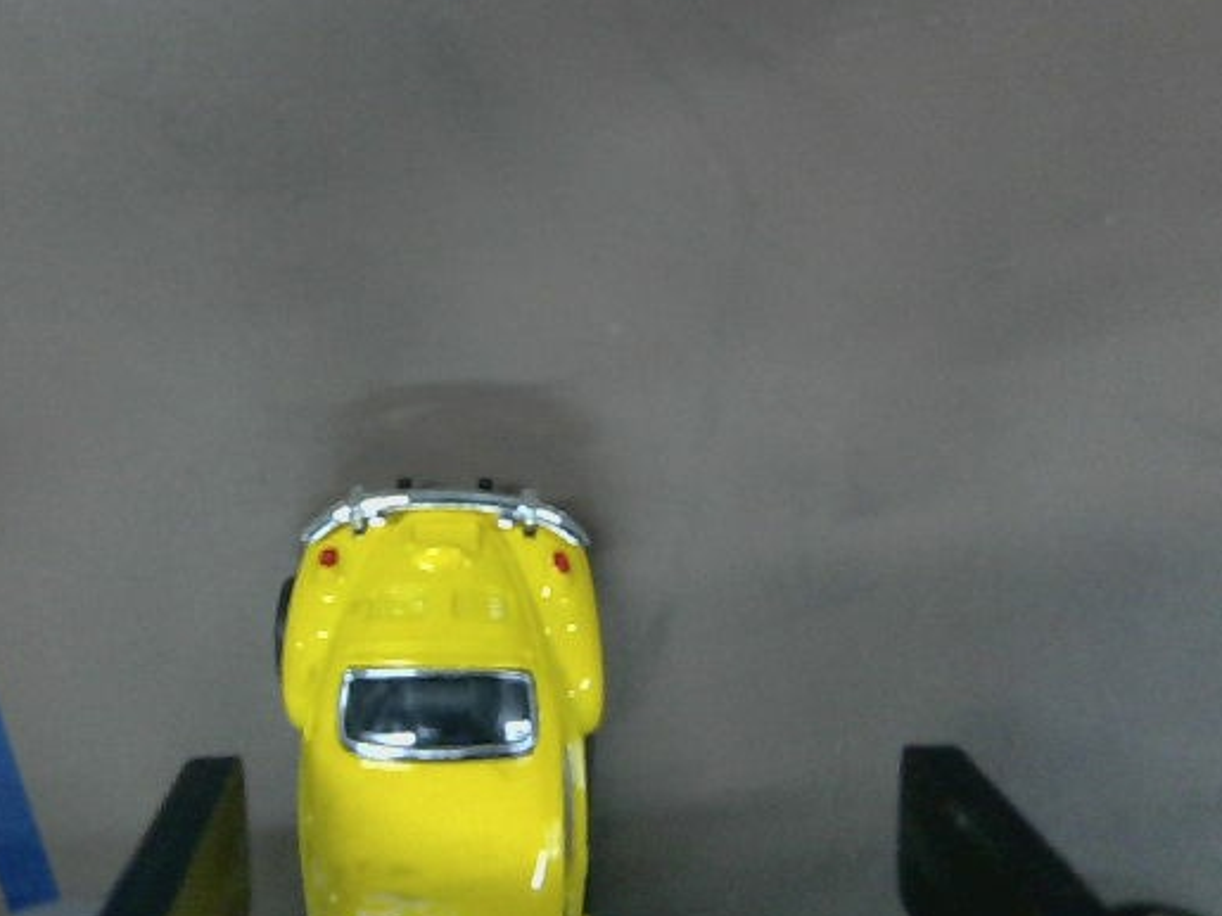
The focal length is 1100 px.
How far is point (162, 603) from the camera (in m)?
0.18
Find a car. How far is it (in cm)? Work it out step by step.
Pixel: (440, 627)
Endpoints: (288, 716), (599, 716)
Span in the image = 599 − 288 = 311 px
Physical span ≈ 4.2 cm
Depth = focal length × physical span ÷ span in the image = 1100 × 4.2 ÷ 311 = 14.9 cm
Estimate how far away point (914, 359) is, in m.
0.16
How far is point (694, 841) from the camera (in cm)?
18.7
